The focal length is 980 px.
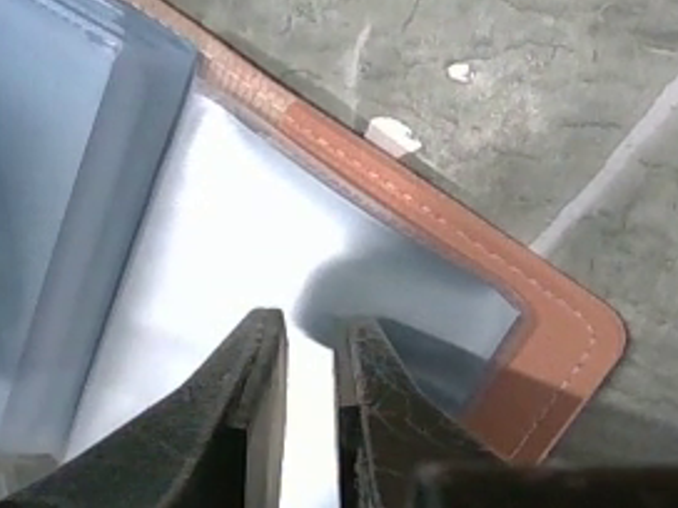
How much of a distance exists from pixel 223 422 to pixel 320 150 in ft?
0.190

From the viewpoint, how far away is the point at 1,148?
15.9 cm

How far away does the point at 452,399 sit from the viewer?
0.486 feet

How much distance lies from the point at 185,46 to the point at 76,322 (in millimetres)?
55

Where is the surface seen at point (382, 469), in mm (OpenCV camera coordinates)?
(4, 19, 86)

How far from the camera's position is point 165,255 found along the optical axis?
0.551 ft

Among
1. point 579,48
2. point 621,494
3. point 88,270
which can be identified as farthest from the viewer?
point 88,270

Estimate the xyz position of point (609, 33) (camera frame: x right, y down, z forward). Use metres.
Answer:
(0.033, -0.027, 0.119)

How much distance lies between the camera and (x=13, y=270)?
169 mm

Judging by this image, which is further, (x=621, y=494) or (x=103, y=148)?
(x=103, y=148)

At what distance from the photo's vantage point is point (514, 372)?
0.141 metres

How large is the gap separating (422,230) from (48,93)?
2.41 inches

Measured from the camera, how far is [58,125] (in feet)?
0.498

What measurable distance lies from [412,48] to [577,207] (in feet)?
0.102

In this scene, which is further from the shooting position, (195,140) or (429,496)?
(195,140)

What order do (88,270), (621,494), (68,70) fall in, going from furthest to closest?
(88,270)
(68,70)
(621,494)

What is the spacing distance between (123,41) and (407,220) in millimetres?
50

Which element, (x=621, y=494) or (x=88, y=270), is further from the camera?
(x=88, y=270)

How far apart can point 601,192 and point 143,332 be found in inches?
3.47

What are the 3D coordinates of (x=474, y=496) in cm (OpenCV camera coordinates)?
(0.5, 0.8, 3.4)

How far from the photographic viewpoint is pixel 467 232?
0.455ft

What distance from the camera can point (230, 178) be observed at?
0.516 ft

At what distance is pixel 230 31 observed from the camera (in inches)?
5.84
